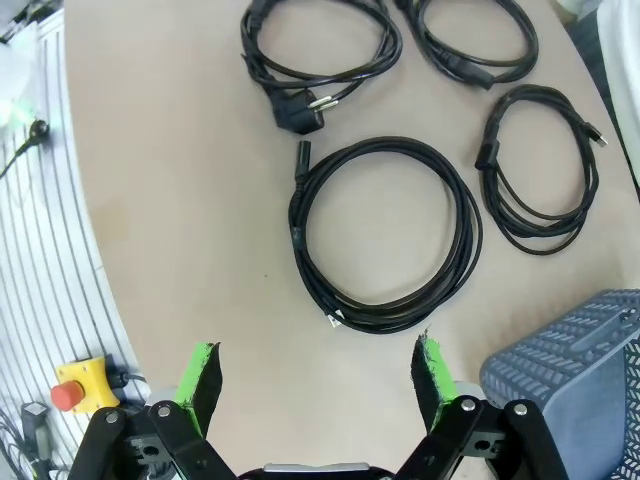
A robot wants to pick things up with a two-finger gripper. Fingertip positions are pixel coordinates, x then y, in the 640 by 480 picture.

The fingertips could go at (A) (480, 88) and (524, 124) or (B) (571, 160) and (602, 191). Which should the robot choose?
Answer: B

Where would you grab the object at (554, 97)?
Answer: [[560, 188], [597, 211]]

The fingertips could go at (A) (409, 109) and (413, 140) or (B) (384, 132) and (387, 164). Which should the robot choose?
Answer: B

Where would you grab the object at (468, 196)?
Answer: [[409, 263], [451, 321]]

